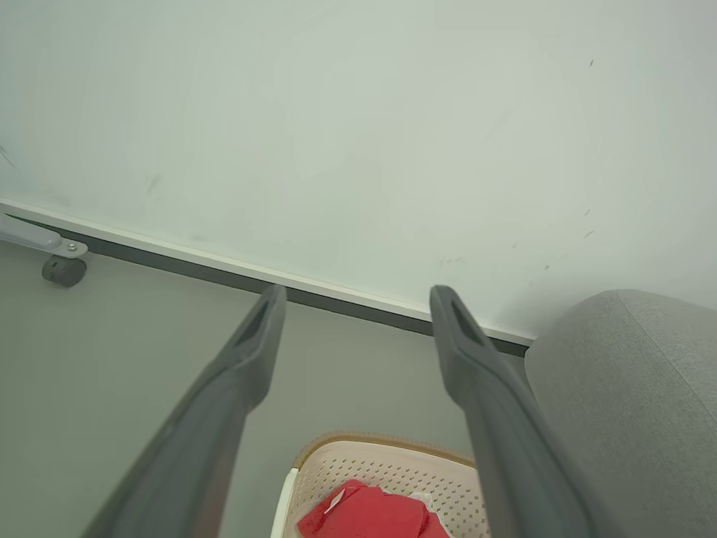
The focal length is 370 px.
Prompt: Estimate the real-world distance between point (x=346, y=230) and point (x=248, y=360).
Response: ~60.0 cm.

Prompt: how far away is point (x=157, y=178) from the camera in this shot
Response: ~62.5 cm.

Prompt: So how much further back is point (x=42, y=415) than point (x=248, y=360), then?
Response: ~37.6 cm.

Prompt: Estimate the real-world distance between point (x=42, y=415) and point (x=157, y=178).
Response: ~40.0 cm.

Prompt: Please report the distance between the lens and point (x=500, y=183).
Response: ~62.4 cm.

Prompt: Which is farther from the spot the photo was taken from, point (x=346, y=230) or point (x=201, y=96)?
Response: Point (x=346, y=230).

